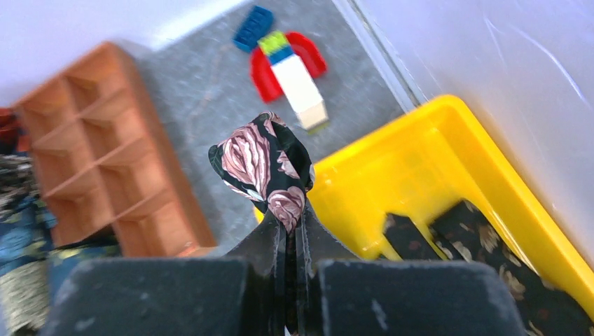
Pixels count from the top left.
Q1. How far does the spot at x=418, y=120 sit from the spot at x=181, y=159?
(A) 18.2 cm (B) 31.6 cm
A1. B

Q2. How far from the camera would you say the spot at x=418, y=120 is?
(A) 18.6 cm (B) 32.0 cm
A2. B

Q3. How far off is the spot at x=71, y=92 from whoever took this picture?
(A) 94.8 cm (B) 45.3 cm (C) 10.3 cm (D) 21.6 cm
A3. B

Q4. Is the spot at x=585, y=131 farther from the camera than the spot at x=181, y=159?
(A) No (B) Yes
A4. A

Q5. Please estimate how far the spot at x=71, y=92 lies from the spot at x=585, y=131.
(A) 39.8 cm (B) 59.7 cm
A5. B

Q6. How far back from the lens is the spot at x=366, y=84?
(A) 19.9 cm (B) 40.0 cm
A6. B

Q7. How far does the spot at x=86, y=164 lie from the point of view of this shot?
(A) 22.2 cm (B) 10.8 cm (C) 45.6 cm (D) 93.9 cm
A7. C

